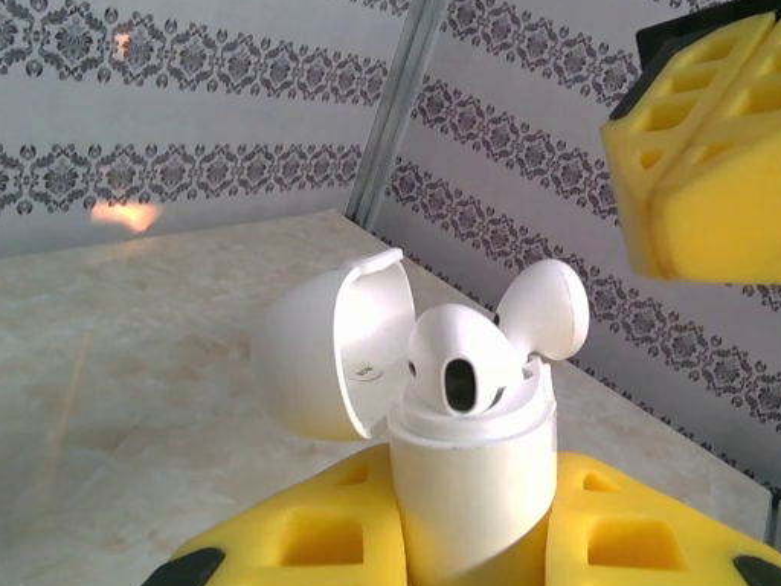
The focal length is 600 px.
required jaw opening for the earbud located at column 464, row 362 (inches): 0.5
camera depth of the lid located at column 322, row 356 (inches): 2.7
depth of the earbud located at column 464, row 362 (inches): 2.7
